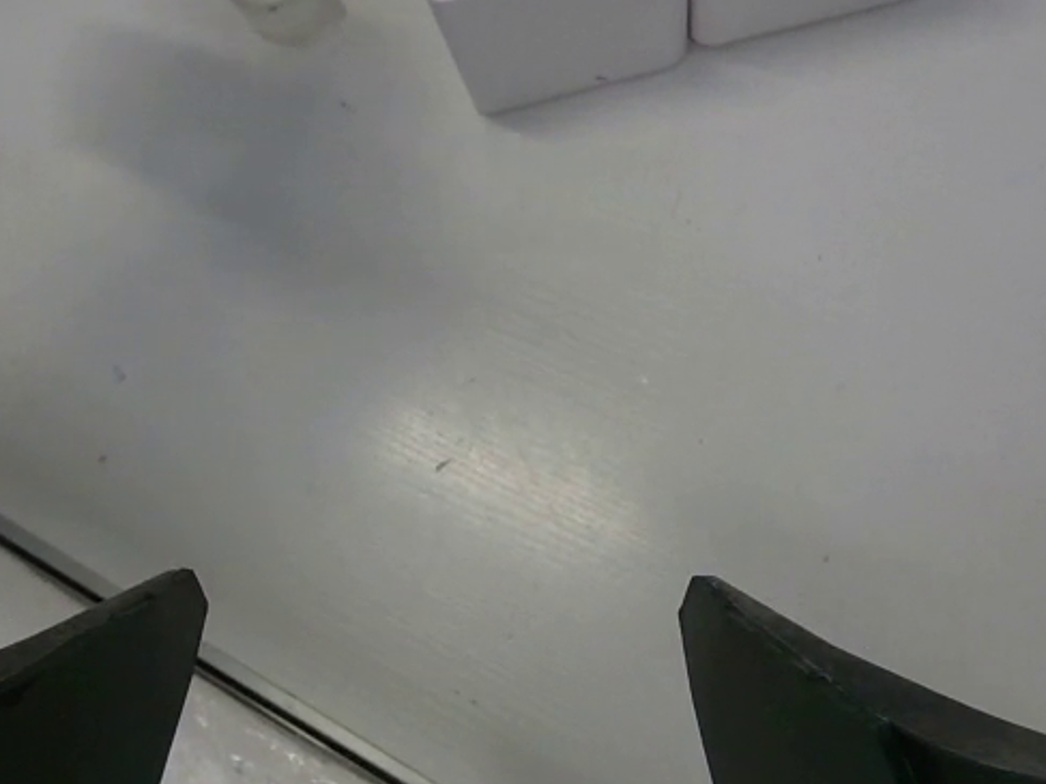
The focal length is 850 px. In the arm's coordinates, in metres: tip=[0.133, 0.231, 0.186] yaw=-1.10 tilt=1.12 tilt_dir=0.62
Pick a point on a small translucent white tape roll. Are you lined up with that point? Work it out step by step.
Small translucent white tape roll: at (291, 26)
Spot straight below the gripper: (595, 642)
Error right in the image ≈ -0.133 m
Error up in the image ≈ 0.285 m
Image right, in the arm's axes = (cos(yaw), sin(yaw)) = (cos(-1.10), sin(-1.10)) = (0.454, -0.891)
Image up, in the arm's axes = (-sin(yaw), cos(yaw)) = (0.891, 0.454)
Move = error right · image right + error up · image up = -0.133 · (0.454, -0.891) + 0.285 · (0.891, 0.454) = (0.194, 0.248) m
New position = tip + move = (0.133, 0.231) + (0.194, 0.248) = (0.327, 0.479) m
Distance to move = √(0.194² + 0.248²) = 0.315 m
Lined up (within 0.02 m)? 0.315 ≥ 0.02, so no
